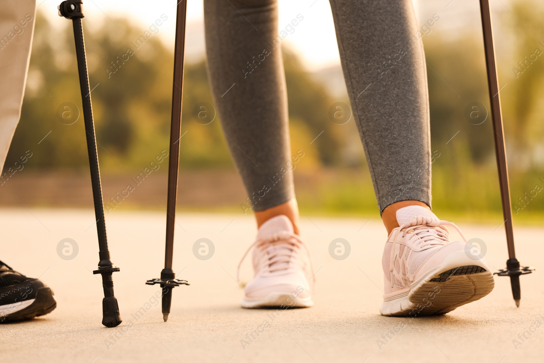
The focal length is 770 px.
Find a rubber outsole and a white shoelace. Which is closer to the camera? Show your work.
Rubber outsole: at (442, 292), depth ≈ 95.2 cm
White shoelace: at (279, 253), depth ≈ 126.1 cm
Comparison: 95.2 < 126.1
Closer to the camera: rubber outsole
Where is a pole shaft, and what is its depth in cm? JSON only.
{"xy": [89, 137], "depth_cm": 103.7}
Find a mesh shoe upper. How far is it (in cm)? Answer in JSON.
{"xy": [412, 245], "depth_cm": 99.8}
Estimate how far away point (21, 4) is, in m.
1.081
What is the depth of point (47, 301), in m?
1.131
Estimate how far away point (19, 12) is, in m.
1.082
